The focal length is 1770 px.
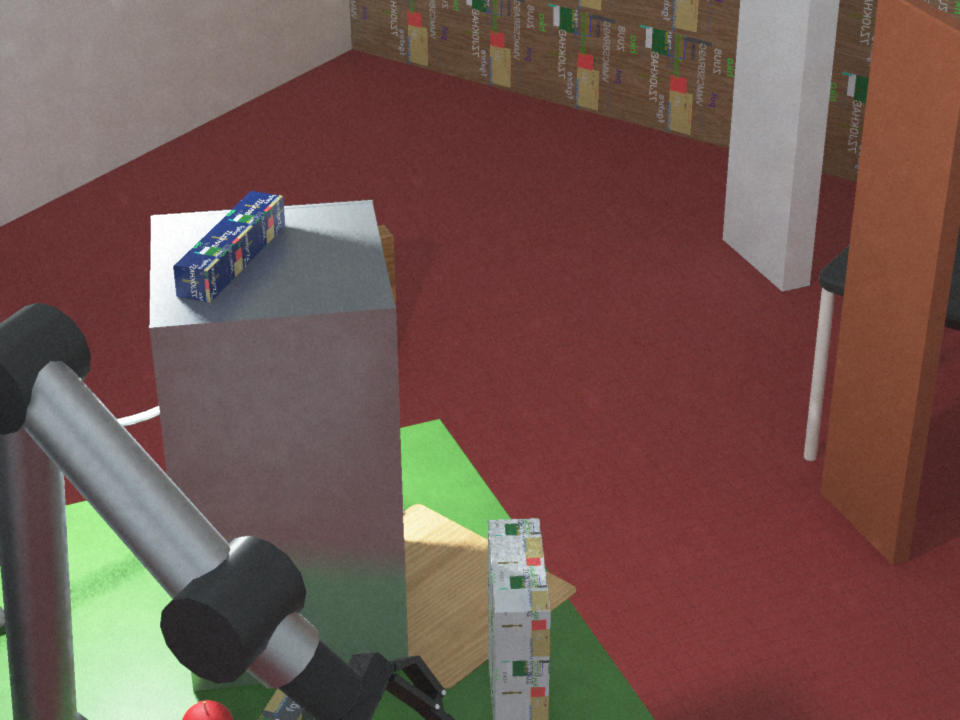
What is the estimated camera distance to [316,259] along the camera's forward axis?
6.456 ft

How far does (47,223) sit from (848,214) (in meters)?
2.234

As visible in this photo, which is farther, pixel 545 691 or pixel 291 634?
pixel 545 691

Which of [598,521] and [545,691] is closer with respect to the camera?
[545,691]

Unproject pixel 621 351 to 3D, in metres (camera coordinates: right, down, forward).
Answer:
(0.346, -0.021, 4.331)

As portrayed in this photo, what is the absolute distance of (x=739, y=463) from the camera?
154.43 inches

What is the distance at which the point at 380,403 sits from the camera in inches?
76.12

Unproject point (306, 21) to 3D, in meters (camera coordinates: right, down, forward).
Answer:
(-0.566, -1.104, 5.775)

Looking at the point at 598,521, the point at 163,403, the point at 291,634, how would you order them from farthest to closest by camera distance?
1. the point at 598,521
2. the point at 163,403
3. the point at 291,634

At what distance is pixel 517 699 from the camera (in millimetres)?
1967

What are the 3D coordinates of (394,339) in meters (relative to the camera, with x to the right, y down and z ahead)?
(-0.091, -0.022, 1.894)

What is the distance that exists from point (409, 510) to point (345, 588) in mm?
360

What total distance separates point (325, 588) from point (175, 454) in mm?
256

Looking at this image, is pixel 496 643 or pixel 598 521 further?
pixel 598 521

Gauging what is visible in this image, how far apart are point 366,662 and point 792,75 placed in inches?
119.60

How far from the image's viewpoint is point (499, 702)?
196.9cm

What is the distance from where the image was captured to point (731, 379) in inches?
166.10

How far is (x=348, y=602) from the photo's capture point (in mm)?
2070

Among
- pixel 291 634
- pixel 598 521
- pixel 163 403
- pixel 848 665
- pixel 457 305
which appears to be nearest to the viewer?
pixel 291 634

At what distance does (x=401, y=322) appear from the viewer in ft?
14.623

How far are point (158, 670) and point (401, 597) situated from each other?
0.318 metres

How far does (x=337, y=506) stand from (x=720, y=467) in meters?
2.036

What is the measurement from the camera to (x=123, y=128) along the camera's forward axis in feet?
17.096
